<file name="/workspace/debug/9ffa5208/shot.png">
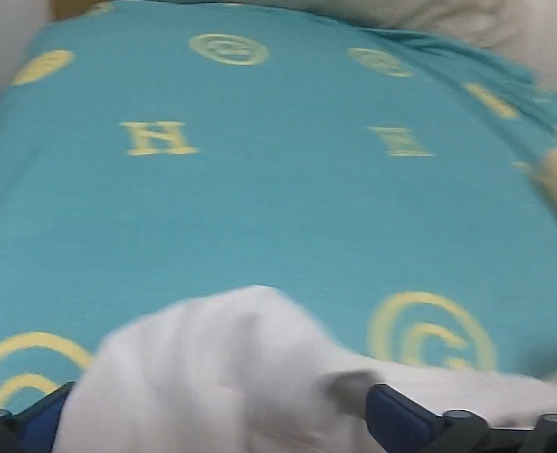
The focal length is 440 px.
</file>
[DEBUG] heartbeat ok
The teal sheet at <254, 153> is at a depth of 284 millimetres.
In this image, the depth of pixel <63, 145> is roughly 256 millimetres.
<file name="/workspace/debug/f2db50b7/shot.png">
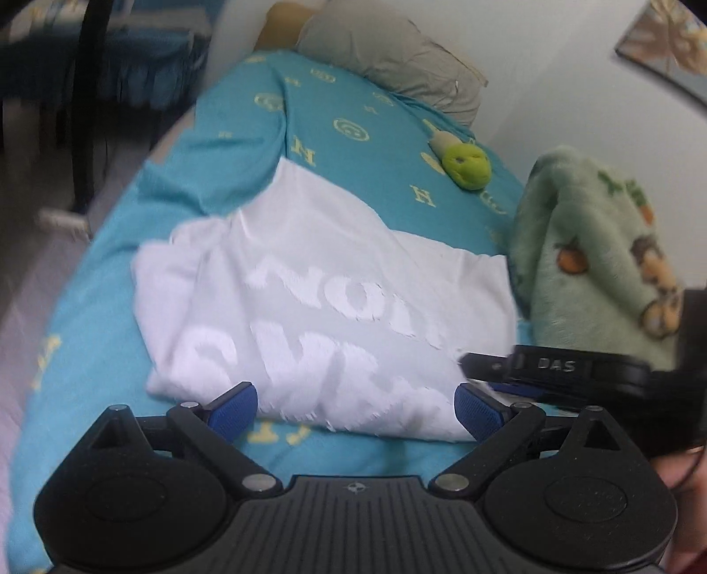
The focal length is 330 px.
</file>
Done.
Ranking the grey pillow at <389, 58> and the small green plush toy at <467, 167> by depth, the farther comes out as the grey pillow.
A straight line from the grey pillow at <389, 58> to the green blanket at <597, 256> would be 925 millimetres long.
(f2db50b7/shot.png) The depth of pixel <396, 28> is 801 millimetres.
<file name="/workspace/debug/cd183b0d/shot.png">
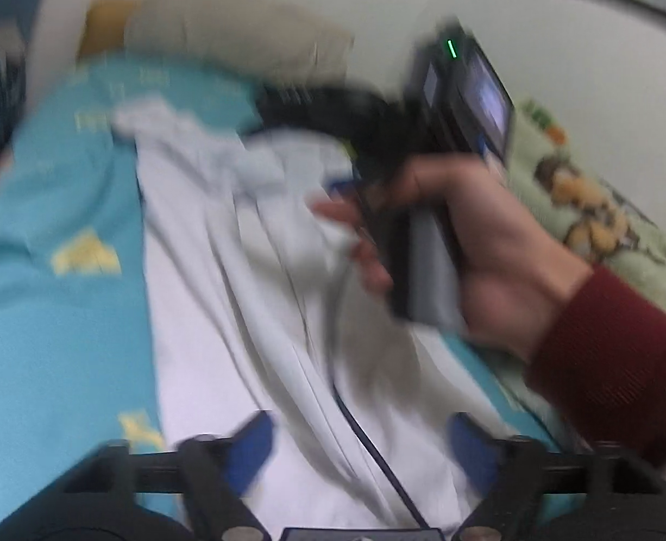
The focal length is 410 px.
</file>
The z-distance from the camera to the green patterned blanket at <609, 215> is 413 millimetres.
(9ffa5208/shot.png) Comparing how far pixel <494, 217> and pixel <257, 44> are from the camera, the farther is pixel <257, 44>.
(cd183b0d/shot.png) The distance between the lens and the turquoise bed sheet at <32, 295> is 249 millimetres.
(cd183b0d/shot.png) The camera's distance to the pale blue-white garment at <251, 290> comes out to 319 millimetres.
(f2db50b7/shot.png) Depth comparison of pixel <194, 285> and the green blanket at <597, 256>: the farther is the green blanket at <597, 256>.
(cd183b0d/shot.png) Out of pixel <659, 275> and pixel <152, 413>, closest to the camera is pixel <152, 413>.
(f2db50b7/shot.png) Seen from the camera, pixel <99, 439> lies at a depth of 66 millimetres.
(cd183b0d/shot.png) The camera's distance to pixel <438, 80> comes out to 201 millimetres.
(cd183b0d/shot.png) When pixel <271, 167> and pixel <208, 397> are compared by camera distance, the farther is pixel <271, 167>.
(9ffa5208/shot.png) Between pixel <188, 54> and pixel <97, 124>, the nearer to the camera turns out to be pixel <97, 124>.
